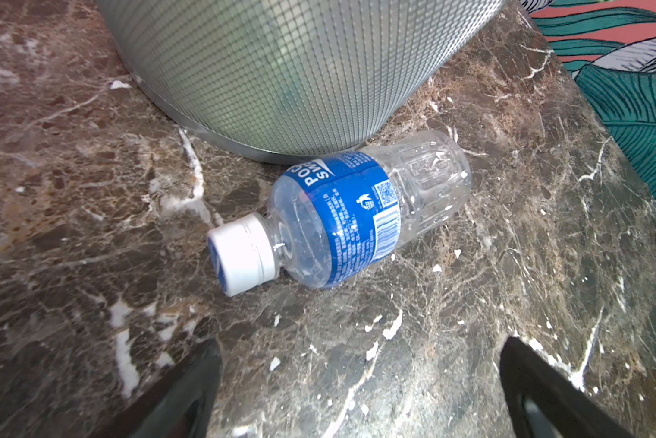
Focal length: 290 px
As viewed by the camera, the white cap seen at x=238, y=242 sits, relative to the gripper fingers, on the left.
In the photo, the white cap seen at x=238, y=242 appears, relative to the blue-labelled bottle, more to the left.
